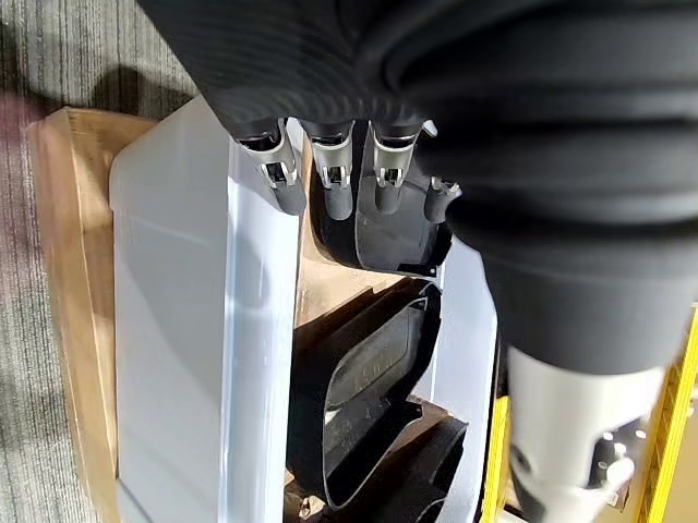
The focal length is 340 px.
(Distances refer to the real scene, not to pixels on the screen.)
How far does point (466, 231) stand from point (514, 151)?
0.061 ft

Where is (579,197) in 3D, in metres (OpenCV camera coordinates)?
(0.033, -0.012, 0.051)

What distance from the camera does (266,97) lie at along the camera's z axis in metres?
0.078

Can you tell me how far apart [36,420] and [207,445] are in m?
0.537

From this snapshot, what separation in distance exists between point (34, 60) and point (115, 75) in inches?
3.88

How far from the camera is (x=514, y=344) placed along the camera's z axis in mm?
70

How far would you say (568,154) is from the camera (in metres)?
0.049

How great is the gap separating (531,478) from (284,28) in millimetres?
100

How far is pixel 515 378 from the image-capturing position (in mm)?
72

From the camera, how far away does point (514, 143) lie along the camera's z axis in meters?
0.051

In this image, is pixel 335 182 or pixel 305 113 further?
pixel 335 182

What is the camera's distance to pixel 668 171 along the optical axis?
0.048 meters

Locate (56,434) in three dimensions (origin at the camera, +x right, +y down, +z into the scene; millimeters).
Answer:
(-486, 250, 553)

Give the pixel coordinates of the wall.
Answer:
[262, 326]

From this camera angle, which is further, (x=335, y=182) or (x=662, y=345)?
(x=335, y=182)

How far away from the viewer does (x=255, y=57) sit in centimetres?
6.5

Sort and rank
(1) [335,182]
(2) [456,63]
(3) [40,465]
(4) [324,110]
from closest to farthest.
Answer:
(2) [456,63] < (4) [324,110] < (1) [335,182] < (3) [40,465]

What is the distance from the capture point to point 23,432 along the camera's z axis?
1.706 ft
